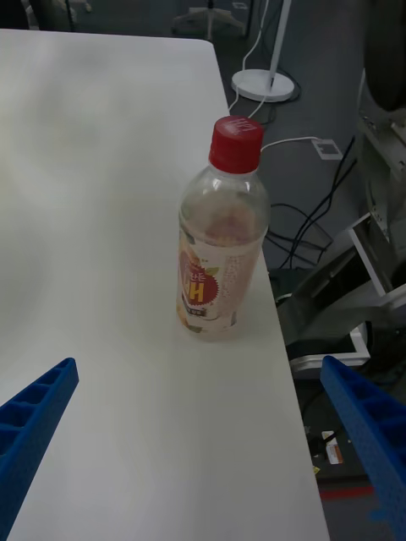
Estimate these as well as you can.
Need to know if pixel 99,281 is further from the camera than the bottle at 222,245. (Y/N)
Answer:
Y
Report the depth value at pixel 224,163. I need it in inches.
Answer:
7.9 in
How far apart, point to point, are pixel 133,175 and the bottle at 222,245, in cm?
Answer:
32.7 cm
